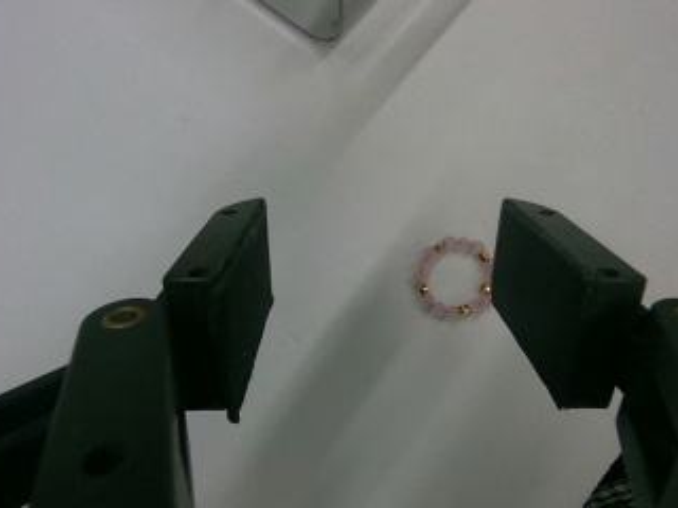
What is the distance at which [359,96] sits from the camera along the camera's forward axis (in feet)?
0.533

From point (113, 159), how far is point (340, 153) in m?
0.079

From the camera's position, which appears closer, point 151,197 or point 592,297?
point 592,297

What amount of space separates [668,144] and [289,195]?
0.432 feet

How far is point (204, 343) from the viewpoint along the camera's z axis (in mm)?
77

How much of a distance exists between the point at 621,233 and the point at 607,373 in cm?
8.8

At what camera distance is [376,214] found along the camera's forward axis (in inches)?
6.05

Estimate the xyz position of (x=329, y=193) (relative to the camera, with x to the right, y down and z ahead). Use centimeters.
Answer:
(-0.3, -2.0, 15.6)

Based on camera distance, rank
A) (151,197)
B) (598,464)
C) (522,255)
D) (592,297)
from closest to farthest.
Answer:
(592,297) < (522,255) < (598,464) < (151,197)

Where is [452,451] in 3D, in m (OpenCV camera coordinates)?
(0.034, 0.060, 0.138)

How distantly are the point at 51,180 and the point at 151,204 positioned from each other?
0.037 m

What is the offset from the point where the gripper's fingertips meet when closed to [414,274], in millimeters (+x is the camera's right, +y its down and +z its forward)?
(17, 11, 42)

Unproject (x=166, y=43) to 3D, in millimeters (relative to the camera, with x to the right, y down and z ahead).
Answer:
(-63, -77, 169)

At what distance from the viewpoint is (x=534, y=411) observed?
0.139m

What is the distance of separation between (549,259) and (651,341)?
0.072 feet

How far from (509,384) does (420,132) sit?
88 mm

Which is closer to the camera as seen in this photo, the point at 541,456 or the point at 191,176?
the point at 541,456

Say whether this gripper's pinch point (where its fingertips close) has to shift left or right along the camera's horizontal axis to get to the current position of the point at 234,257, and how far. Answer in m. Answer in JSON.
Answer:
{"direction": "left", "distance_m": 0.027}

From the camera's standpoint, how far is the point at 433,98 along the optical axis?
161 millimetres

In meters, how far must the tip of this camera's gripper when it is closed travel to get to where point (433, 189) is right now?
0.056

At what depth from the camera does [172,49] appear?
169 millimetres

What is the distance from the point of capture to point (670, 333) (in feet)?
0.222

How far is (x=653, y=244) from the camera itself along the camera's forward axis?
14.8 centimetres

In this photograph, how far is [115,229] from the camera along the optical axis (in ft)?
0.512

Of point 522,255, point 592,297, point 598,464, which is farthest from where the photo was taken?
point 598,464

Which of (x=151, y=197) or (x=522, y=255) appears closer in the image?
(x=522, y=255)

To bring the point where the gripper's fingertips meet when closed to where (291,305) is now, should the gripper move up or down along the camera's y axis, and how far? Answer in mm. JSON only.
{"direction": "down", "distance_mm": 21}
